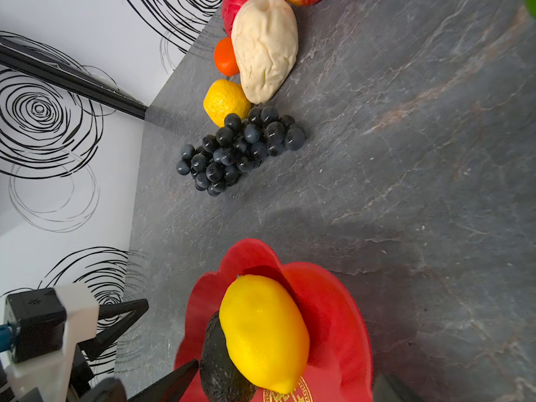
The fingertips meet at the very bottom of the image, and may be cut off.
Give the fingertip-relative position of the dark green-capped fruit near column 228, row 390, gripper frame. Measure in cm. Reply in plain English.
The move that takes the tool tip to the dark green-capped fruit near column 228, row 390, in its own frame, is 1.8 cm to the left, 12.4 cm down and 8.8 cm forward.
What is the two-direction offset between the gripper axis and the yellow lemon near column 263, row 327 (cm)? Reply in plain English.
The alignment correction needed for the yellow lemon near column 263, row 327 in the gripper frame is 0.9 cm to the right and 5.4 cm down.
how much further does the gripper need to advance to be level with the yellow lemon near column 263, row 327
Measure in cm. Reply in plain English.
In the pointing direction, the distance still to close between the jaws and the yellow lemon near column 263, row 327 is 8.3 cm.
